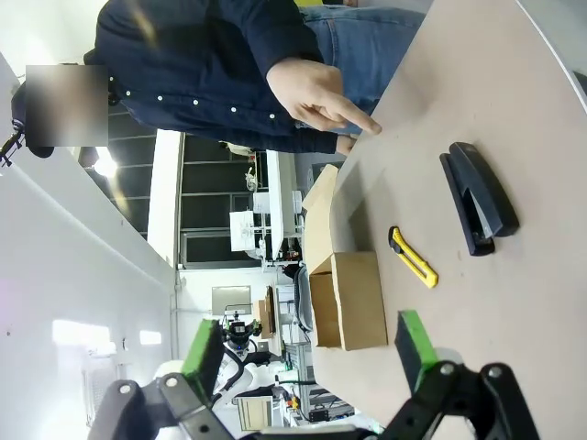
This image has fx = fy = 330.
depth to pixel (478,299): 32.7 centimetres
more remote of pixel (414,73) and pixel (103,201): pixel (103,201)
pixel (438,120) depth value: 38.8 centimetres
